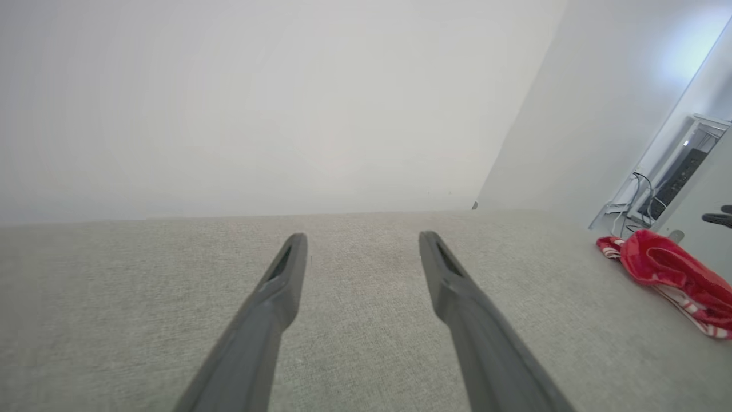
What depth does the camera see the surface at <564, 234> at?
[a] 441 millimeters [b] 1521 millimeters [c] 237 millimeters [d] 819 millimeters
[a]
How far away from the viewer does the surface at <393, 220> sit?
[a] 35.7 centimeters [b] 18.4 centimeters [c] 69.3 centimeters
[a]
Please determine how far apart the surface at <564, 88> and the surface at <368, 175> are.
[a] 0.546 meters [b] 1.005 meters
[a]
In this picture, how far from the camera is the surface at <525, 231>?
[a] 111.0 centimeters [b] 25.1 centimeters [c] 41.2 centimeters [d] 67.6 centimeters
[c]
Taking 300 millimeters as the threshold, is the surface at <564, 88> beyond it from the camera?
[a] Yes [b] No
[a]
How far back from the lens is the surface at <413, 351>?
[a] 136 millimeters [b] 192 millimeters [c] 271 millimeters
[b]
